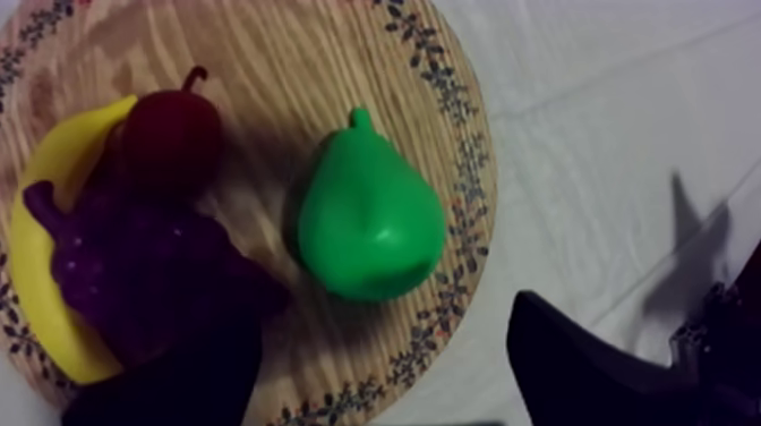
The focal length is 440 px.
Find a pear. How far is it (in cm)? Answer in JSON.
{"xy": [368, 221], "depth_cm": 18.2}
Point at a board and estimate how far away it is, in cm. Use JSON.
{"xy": [283, 69], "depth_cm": 22.9}
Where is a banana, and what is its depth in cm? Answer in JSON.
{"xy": [40, 261], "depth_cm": 16.0}
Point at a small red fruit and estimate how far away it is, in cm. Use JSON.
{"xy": [169, 136], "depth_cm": 17.0}
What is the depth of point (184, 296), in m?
0.173
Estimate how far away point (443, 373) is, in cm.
26.8
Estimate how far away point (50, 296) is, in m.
0.162
